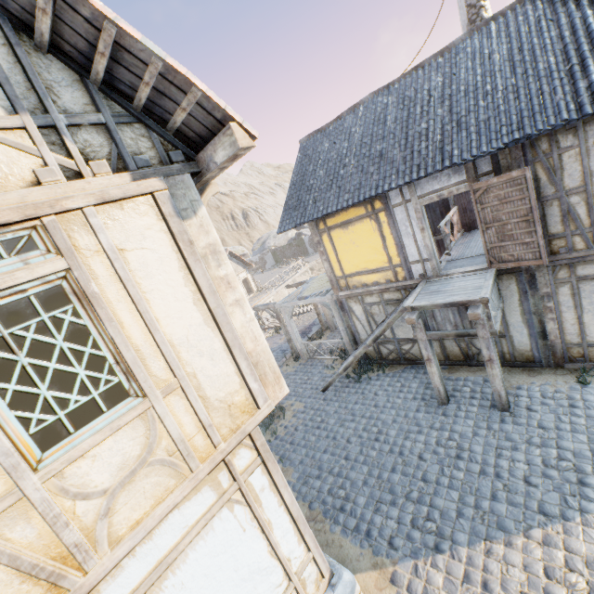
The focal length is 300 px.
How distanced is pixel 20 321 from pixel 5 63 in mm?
2147

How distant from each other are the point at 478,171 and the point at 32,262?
8.40m

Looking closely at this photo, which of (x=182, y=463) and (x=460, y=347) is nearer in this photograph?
(x=182, y=463)

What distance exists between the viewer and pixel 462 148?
22.0ft

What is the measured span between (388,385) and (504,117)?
776 cm

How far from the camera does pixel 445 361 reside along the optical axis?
9617 millimetres

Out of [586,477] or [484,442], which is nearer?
[586,477]

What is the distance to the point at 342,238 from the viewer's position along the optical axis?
991 centimetres

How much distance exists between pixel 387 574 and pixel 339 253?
319 inches

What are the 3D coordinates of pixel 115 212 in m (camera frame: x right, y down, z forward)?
(-1.73, -0.81, 2.82)

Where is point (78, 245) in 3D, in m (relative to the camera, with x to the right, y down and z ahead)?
(-1.91, -0.45, 2.60)

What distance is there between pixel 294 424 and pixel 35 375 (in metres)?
8.56

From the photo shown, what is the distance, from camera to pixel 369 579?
5.15 meters

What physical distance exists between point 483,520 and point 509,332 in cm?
483

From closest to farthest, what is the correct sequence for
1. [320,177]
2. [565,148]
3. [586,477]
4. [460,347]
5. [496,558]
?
[496,558] → [586,477] → [565,148] → [460,347] → [320,177]

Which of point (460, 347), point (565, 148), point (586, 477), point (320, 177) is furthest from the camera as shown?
point (320, 177)

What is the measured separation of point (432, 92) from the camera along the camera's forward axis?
27.0 feet

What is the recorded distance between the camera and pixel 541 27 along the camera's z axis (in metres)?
6.66

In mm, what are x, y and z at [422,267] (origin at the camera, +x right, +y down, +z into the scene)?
(3708, -862, 8758)

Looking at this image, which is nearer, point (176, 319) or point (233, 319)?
point (176, 319)

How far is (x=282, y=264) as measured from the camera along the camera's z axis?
159 feet

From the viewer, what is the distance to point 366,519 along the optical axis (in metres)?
6.12

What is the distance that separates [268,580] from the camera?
381cm
